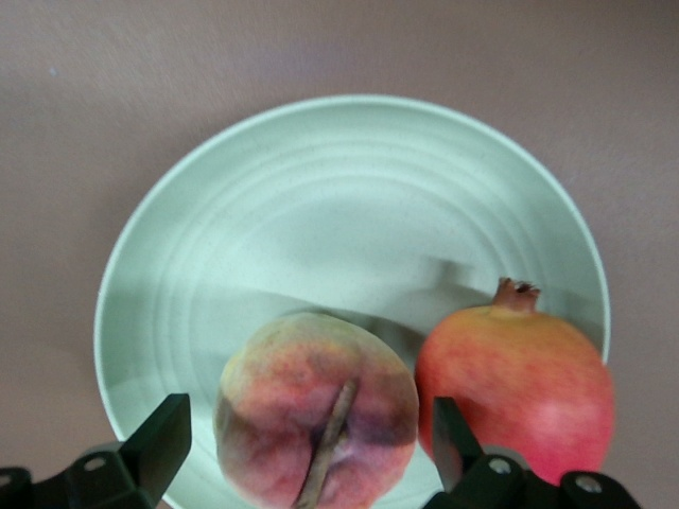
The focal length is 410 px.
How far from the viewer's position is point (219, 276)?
191 millimetres

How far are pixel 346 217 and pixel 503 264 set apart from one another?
79 mm

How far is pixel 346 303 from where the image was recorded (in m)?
0.200

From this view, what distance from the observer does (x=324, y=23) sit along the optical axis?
0.173m

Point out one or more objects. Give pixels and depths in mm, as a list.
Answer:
- pale green plate (317, 180): 182 mm
- red-yellow pomegranate (520, 386): 145 mm
- peach (315, 424): 140 mm

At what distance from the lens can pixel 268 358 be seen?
6.05 inches

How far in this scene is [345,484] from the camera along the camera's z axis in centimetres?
14.3

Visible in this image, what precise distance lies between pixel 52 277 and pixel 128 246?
57 mm

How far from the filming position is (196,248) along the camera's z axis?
0.184m

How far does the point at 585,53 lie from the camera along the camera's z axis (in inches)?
7.12

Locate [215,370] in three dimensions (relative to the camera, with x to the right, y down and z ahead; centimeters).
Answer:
(-6.2, 5.7, 20.2)

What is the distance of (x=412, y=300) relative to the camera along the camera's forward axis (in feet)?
0.659

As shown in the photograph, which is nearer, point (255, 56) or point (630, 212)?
point (255, 56)

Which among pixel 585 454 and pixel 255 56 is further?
pixel 255 56

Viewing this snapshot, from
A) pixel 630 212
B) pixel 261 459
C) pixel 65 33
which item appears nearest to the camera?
pixel 261 459

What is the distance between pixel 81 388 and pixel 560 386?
0.720ft

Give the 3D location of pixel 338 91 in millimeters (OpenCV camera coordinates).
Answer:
(-1, -72, 180)

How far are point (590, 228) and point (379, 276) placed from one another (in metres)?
0.107
